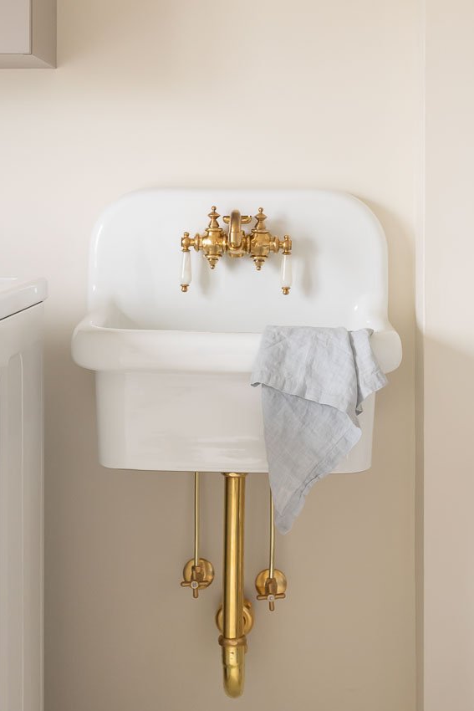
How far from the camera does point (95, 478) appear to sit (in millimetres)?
2231

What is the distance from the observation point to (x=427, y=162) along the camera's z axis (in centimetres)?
205

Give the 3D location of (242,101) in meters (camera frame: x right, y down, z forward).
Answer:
(0.01, -0.48, 2.18)

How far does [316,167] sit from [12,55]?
60 cm

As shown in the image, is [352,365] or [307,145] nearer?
[352,365]

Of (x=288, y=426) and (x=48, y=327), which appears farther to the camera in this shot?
(x=48, y=327)

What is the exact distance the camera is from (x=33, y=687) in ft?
6.28

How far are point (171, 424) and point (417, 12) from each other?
91cm

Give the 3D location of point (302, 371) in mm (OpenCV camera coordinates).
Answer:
(100, 25, 1783)

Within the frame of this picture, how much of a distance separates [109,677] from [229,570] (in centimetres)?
36

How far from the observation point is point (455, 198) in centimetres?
206

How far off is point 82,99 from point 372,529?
0.99m

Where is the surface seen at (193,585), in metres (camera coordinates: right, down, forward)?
(-0.08, 0.44, 2.18)

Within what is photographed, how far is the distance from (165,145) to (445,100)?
1.71 ft

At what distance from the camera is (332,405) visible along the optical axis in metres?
1.77

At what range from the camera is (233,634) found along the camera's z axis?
212 cm

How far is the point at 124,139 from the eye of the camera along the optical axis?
2184mm

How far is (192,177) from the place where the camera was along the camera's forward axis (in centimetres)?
219

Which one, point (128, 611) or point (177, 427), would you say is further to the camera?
point (128, 611)

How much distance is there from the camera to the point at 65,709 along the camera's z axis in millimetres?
2250

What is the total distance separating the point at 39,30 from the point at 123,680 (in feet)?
4.04
